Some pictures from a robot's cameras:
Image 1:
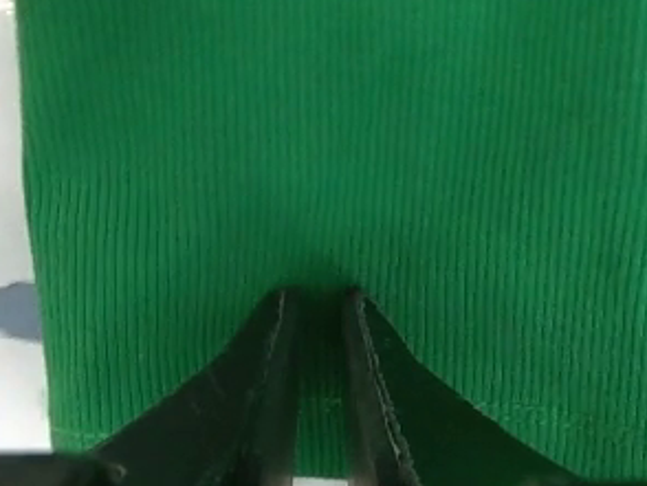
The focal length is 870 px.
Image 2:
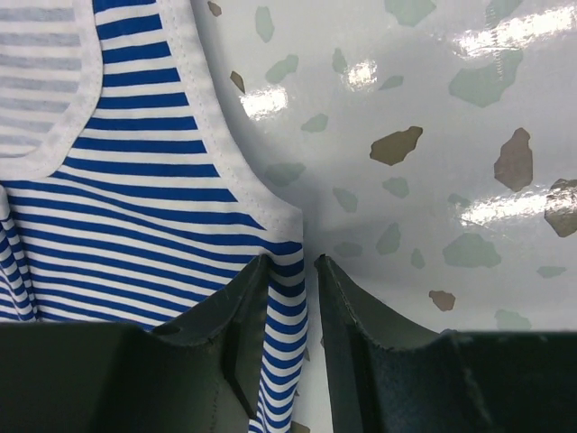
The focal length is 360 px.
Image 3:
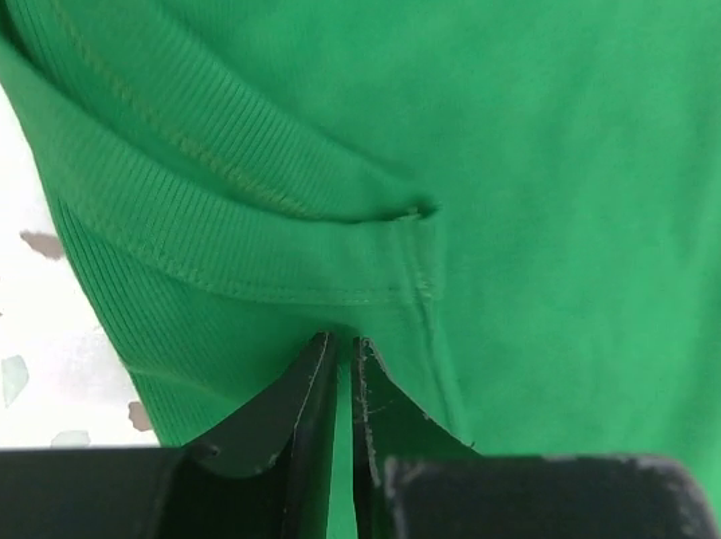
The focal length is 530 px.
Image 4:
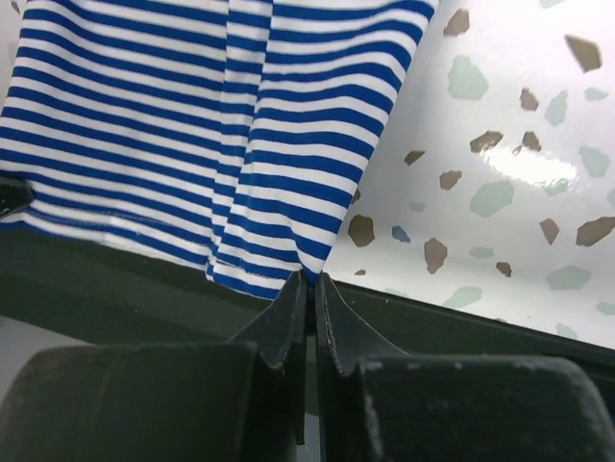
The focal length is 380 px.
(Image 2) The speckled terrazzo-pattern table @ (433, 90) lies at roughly 4.7 inches from the camera.
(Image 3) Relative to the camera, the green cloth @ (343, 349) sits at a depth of 5.1 inches.
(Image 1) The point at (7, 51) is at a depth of 5.3 inches.
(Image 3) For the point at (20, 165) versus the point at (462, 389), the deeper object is the point at (462, 389).
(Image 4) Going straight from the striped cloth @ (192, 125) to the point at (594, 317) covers 8.9 inches.
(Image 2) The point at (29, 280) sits 8.1 inches from the camera.
